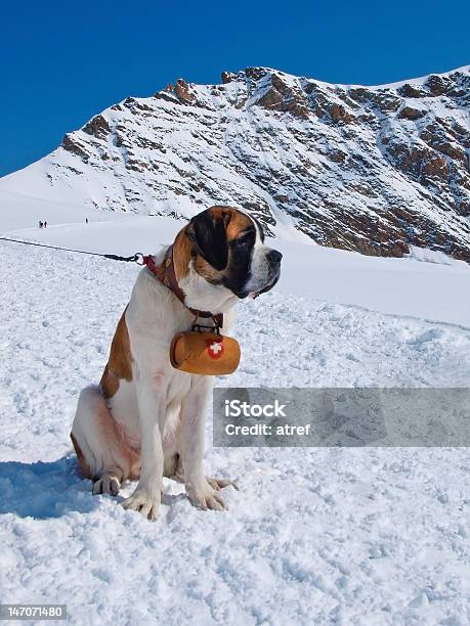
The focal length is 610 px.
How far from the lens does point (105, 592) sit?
2.72 metres

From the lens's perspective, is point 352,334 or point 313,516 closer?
point 313,516

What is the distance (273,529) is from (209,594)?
2.34ft

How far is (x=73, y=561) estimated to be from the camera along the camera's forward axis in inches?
115

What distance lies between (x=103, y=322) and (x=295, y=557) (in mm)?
6449

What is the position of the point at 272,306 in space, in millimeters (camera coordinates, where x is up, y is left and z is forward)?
(116, -657, 10570)

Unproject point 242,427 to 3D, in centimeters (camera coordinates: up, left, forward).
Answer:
(-102, -6, 543)

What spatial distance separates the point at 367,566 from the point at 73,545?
1.48m

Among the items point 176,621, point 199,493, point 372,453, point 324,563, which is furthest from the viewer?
point 372,453

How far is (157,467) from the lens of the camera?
3.54 meters

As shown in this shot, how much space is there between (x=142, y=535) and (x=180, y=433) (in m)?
0.75

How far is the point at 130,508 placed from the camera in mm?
3410

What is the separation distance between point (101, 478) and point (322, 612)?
1.60m

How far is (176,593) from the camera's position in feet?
9.16

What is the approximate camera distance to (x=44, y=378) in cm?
629

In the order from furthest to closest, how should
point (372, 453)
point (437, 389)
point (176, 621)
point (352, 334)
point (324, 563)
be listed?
point (352, 334) → point (437, 389) → point (372, 453) → point (324, 563) → point (176, 621)

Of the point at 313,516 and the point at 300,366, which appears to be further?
the point at 300,366

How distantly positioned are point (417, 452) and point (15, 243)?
17558 millimetres

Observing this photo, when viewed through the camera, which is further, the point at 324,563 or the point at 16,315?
the point at 16,315

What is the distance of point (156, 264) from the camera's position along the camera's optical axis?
11.5ft

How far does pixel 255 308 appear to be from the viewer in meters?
10.4

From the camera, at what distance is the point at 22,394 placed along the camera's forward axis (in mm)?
5750

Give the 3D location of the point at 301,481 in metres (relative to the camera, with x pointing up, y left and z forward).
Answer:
(-1.16, -0.46, 4.19)
